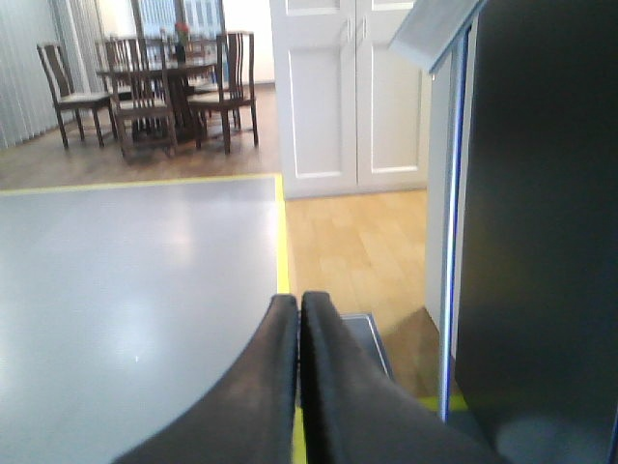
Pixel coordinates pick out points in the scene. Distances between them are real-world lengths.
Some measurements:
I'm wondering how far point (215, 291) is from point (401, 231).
3.5 ft.
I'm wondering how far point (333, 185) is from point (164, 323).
5.5 ft.
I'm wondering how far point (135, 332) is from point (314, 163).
5.6 ft.
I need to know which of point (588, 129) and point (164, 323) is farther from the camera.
Point (164, 323).
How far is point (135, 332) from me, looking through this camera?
5.7 ft.
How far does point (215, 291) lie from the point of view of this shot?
6.4 ft.
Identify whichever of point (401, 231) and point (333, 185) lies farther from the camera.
Point (333, 185).
